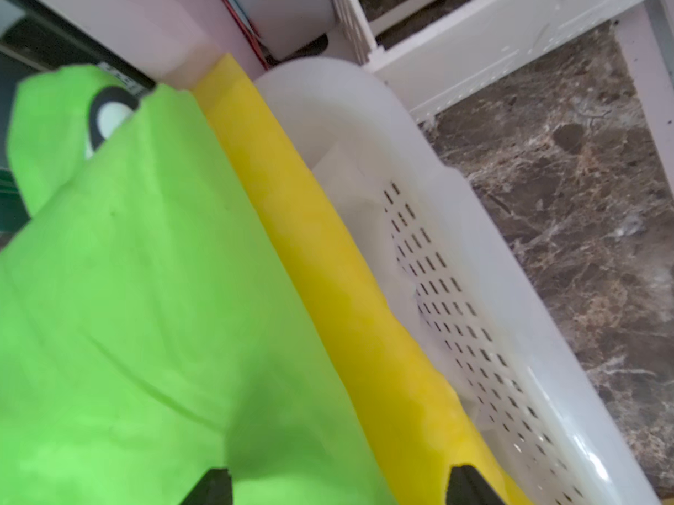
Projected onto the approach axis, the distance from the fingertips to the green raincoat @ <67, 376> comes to 15 mm.
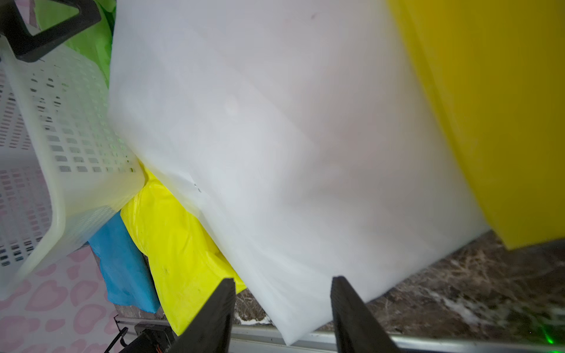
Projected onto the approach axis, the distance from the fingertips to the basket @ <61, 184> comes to 87 mm.
